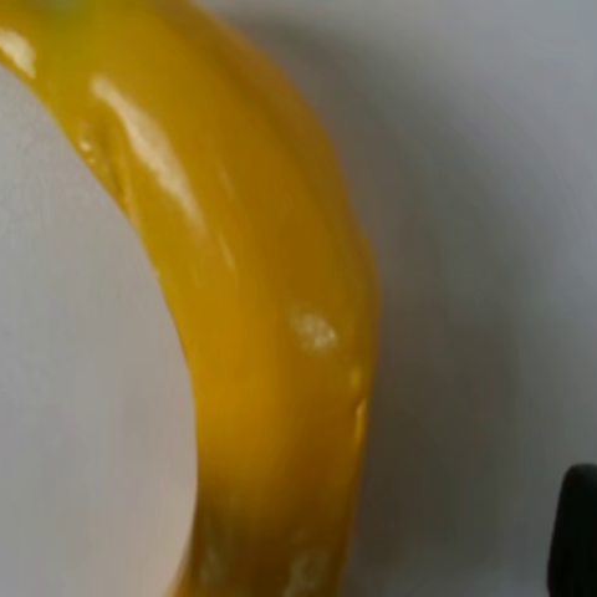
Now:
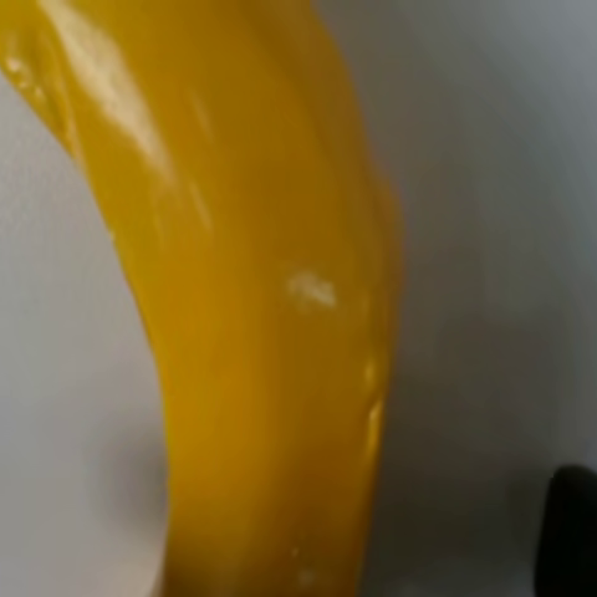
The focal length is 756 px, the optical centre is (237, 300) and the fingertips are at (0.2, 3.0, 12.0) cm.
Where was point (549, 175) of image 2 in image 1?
[493, 223]
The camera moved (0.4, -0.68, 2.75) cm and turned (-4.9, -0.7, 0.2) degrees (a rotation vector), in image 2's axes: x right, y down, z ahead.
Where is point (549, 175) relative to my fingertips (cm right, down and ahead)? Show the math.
In image 1: (493, 223)
Lens distortion: small
With the camera's turn undone = (493, 223) rotated by (4.9, 0.7, -0.2) degrees = (506, 156)
Disparity in x = 506 - 549 = -43 px
Pixels from centre = 506 - 237 = 269 px
Depth = (focal length * move right - pixels from centre * move ahead) / disparity = (756 * 0.4 - 269 * 2.75) / (-43) = (302.4 - 739.75) / (-43) = -437.35 / (-43) = 10.2 cm
Right of the camera = (x - centre x) * depth / focal length = (549 - 237) * 10.2 / 756 = 4.2 cm
Down from the camera = (y - centre y) * depth / focal length = (175 - 300) * 10.2 / 756 = -1.7 cm
Offset = (right, down, depth) - fingertips = (4.2, -1.7, 10.2) - (0.2, 3.0, 12.0) = (4.0, -4.7, -1.8) cm
Between the fingers? no
